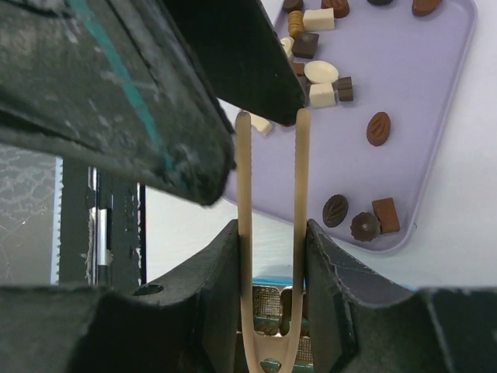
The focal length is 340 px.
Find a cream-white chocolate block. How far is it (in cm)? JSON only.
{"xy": [318, 17], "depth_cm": 38.8}
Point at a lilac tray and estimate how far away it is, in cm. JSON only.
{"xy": [397, 50], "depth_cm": 37.8}
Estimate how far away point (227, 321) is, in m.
0.091
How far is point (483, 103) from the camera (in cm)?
35.0
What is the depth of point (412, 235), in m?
0.340
